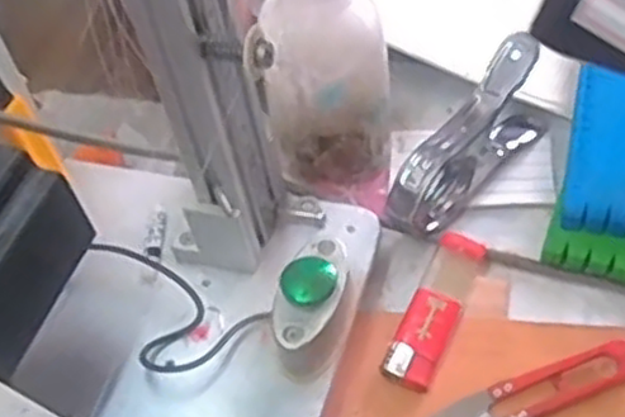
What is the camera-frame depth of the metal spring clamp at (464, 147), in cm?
43.1
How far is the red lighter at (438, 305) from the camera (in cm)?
39.8
